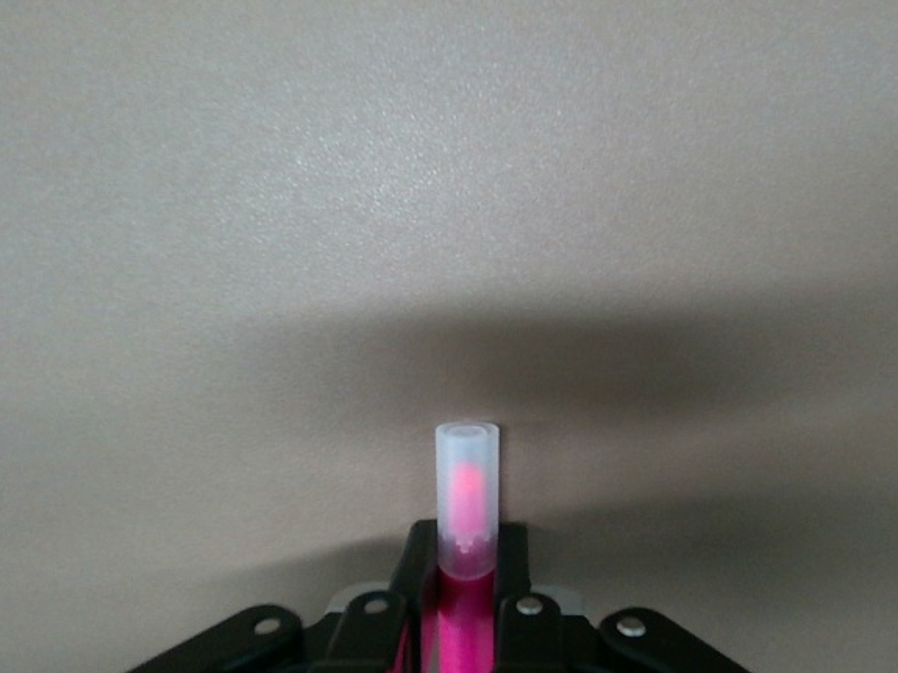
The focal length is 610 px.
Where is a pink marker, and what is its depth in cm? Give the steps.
Pixel: (466, 444)
Opposite edges: (439, 562), (495, 562)
Apparent span = 495 − 439 = 56 px
Real span ≈ 1.3 cm
Distance from the camera = focal length × real span / apparent span = 610 × 1.3 / 56 = 14.2 cm
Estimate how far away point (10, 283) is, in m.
0.143
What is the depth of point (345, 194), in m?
0.141
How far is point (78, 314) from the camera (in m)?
0.144
